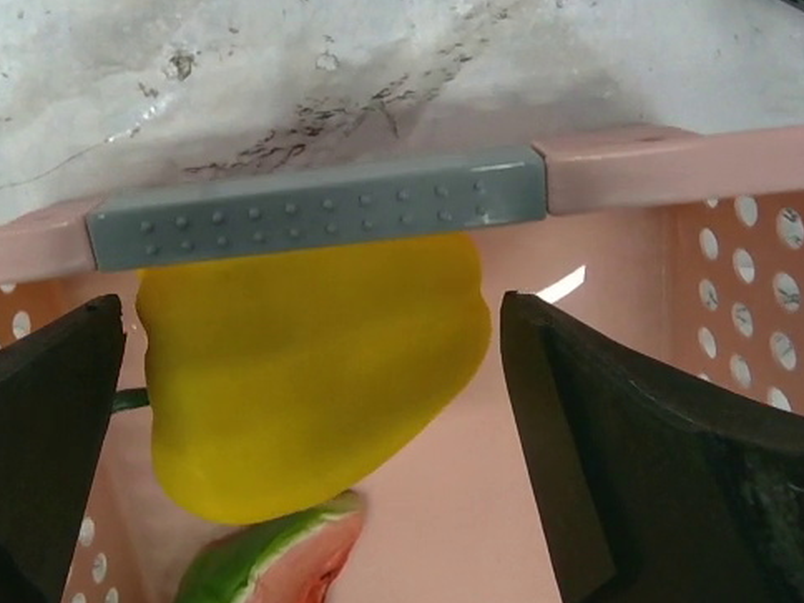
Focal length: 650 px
How much lateral travel brings the tool tip in line with the pink basket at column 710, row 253 (centimeters)?
10.5 centimetres right, more or less.
How far to the side of the end effector does the yellow pepper lie (centimeters)?
0.3 centimetres left or so.
Compute the distance between the fingertips and the watermelon slice. (in centimeters)
I'd put it at 10.9 centimetres.
